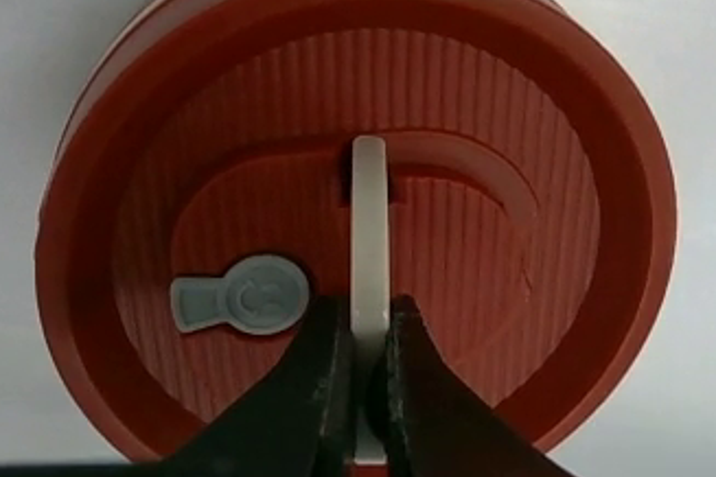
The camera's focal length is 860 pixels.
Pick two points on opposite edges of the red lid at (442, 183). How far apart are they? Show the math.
True size ≈ 10.4 cm
Endpoints: (47, 192), (671, 178)
Size in pixels = √((671 − 47)² + (192 − 178)²) = 624 px
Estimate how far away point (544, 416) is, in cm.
16.5
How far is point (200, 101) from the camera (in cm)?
13.3
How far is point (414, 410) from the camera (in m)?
0.09
